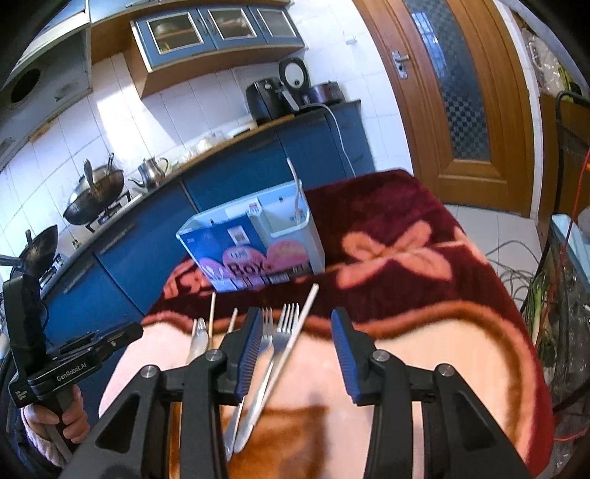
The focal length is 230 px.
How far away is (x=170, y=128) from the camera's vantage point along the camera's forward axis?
0.955 metres

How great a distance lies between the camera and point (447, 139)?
97.8 centimetres

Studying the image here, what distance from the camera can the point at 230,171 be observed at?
0.771m

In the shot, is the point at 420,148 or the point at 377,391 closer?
the point at 377,391

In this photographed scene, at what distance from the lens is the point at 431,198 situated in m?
0.328

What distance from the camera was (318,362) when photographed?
194 mm

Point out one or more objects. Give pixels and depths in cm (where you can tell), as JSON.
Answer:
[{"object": "white chopstick", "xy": [306, 308], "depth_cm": 24.7}, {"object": "counter", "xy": [158, 188], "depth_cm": 59.7}, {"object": "floor", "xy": [516, 265]}, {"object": "blanket-covered table", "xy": [424, 332], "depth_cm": 17.2}, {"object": "wooden door", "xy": [461, 92]}]

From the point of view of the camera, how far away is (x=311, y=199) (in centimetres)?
51.1

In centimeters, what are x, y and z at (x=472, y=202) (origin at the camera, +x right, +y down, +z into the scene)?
(112.2, -34.0, 108.6)

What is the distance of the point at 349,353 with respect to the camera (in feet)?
0.274

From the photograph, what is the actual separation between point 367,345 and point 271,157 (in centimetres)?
92.6

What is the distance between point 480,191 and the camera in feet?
3.266

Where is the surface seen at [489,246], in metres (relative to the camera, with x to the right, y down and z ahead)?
(1.006, -0.050, 0.850)

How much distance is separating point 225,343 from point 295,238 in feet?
0.645

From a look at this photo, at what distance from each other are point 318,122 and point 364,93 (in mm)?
494

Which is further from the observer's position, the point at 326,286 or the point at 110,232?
the point at 110,232

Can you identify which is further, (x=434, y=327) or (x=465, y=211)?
(x=465, y=211)

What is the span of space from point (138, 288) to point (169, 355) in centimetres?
48.1
